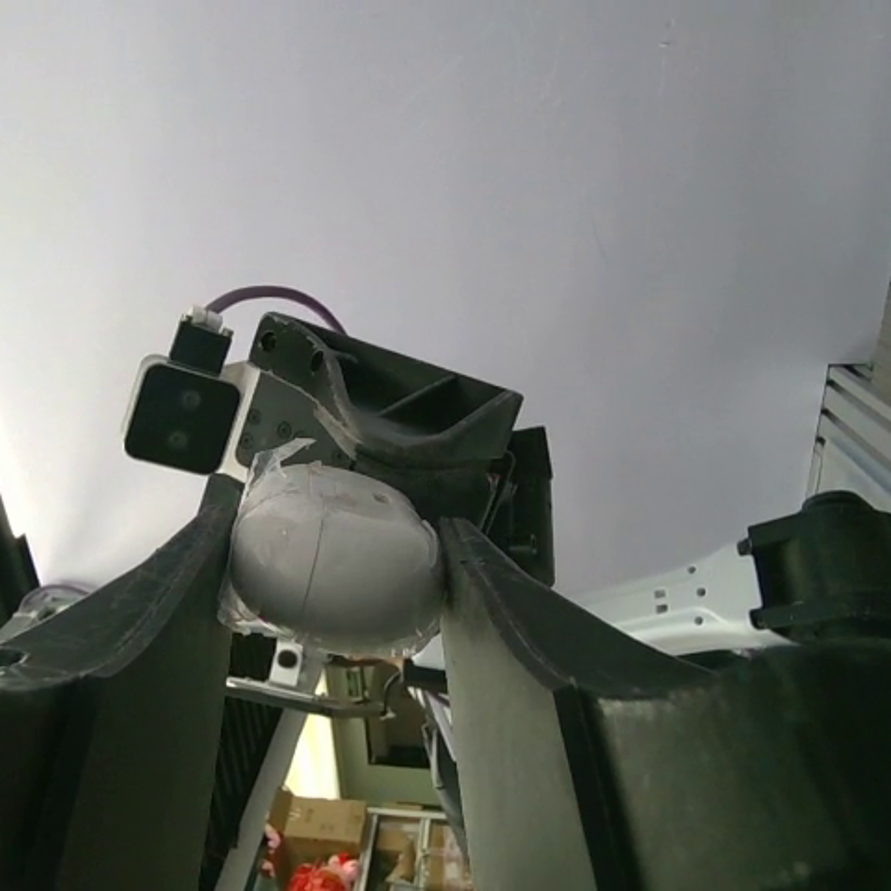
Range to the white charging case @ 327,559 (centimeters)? 12.6 cm
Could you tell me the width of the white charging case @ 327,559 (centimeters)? 3.9 cm
